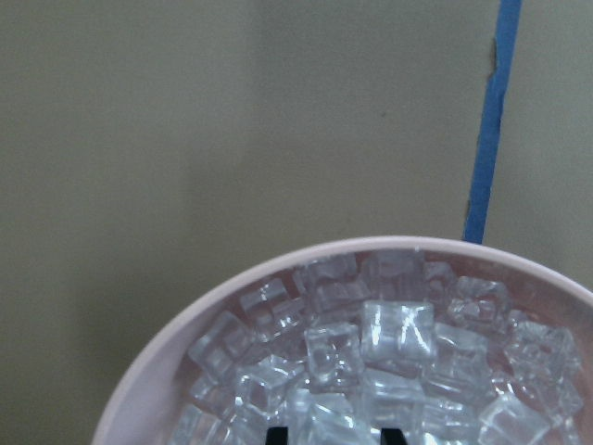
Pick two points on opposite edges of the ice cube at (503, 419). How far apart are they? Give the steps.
Real size ≈ 2.6 cm
Edges: (480, 419), (545, 419)
Apparent size = 545 - 480 = 65 px
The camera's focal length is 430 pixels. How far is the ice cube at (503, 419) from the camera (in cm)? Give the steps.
Depth = focal length * real size / apparent size = 430 * 2.6 / 65 = 17.2 cm
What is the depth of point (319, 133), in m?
0.213
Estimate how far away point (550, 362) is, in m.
0.166
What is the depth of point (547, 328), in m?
0.163
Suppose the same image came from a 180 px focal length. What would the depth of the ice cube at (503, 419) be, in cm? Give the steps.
Depth = focal length * real size / apparent size = 180 * 2.6 / 65 = 7.2 cm
